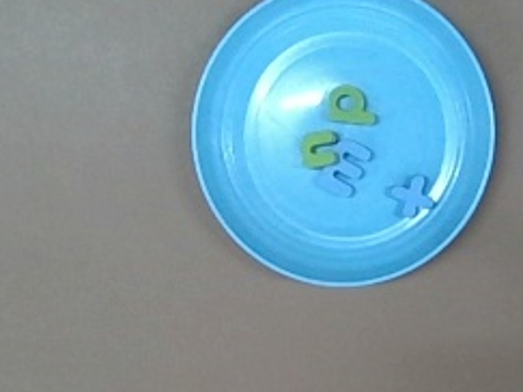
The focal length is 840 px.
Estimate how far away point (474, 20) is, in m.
0.555
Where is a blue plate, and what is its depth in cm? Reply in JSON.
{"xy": [280, 212], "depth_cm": 57.8}
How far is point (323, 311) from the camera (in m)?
0.599
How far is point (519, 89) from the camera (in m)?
0.563
